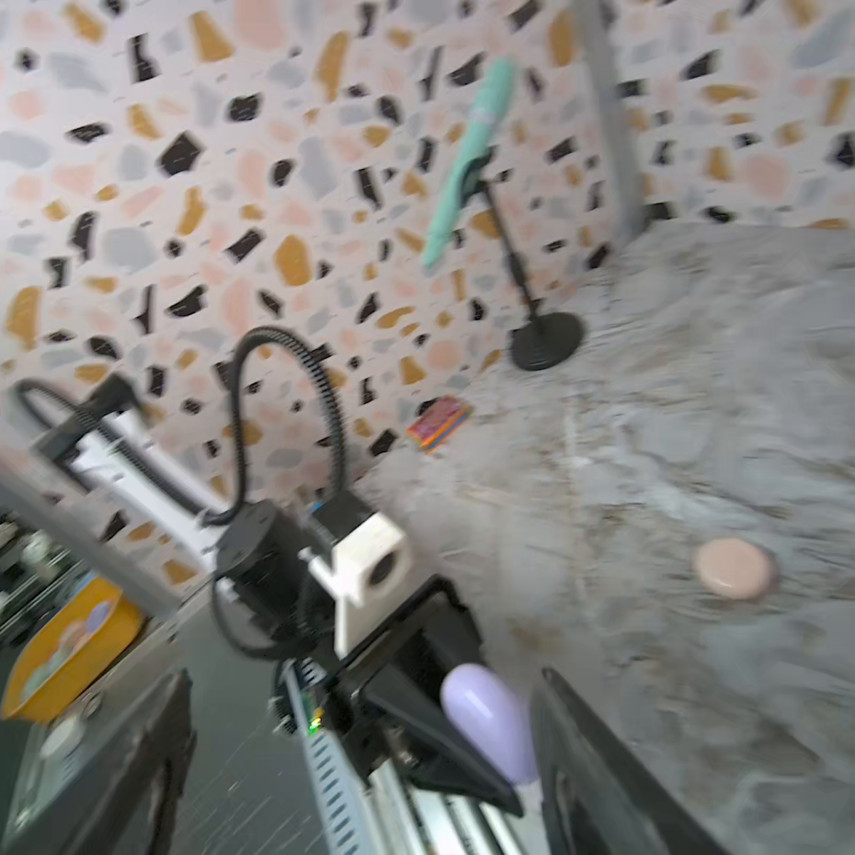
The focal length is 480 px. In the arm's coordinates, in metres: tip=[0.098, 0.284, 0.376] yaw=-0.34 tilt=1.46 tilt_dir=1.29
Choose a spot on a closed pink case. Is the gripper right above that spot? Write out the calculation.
Closed pink case: pixel (736, 568)
Where the gripper would land: below the picture
Offset right in the picture ≈ 0.156 m
Offset up in the picture ≈ 0.205 m
Picture right, in the arm's axes = (cos(yaw), sin(yaw)) = (cos(-0.34), sin(-0.34)) = (0.943, -0.333)
Picture up, in the arm's axes = (-sin(yaw), cos(yaw)) = (0.333, 0.943)
Move = offset right × picture right + offset up × picture up = 0.156 × (0.943, -0.333) + 0.205 × (0.333, 0.943) = (0.215, 0.141) m
Goal = tip + move = (0.098, 0.284) + (0.215, 0.141) = (0.313, 0.425) m
Distance to move = √(0.215² + 0.141²) = 0.257 m
Lined up (within 0.02 m)? 0.257 ≥ 0.02, so no
